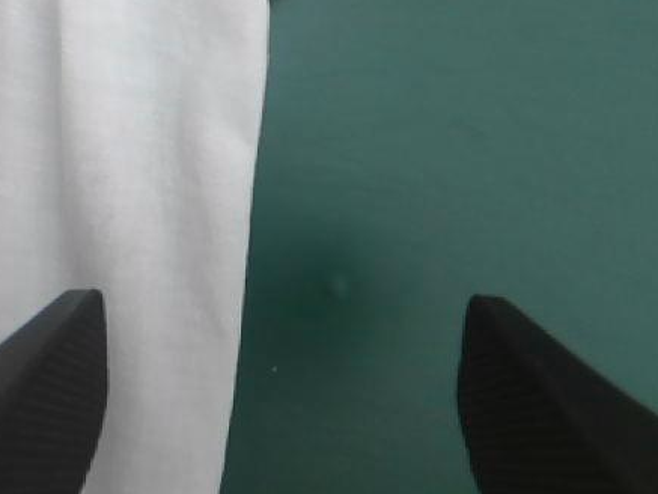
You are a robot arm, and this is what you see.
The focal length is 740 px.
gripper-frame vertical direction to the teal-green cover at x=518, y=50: Up.
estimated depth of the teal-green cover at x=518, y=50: 7.4 in.
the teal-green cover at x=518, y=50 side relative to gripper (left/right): Right.
